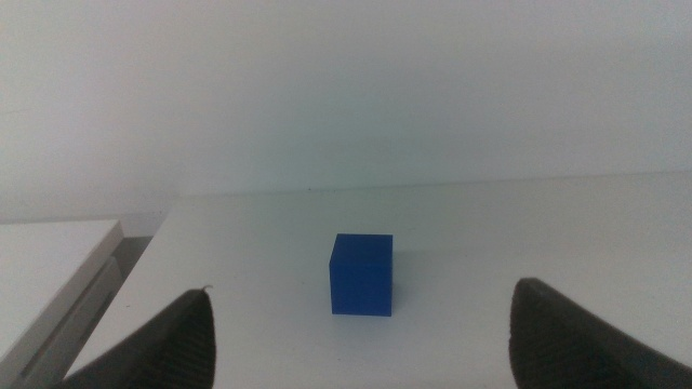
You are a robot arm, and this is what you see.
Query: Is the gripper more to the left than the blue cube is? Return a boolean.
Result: true
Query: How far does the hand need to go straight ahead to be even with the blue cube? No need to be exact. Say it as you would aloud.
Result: twenty-five centimetres
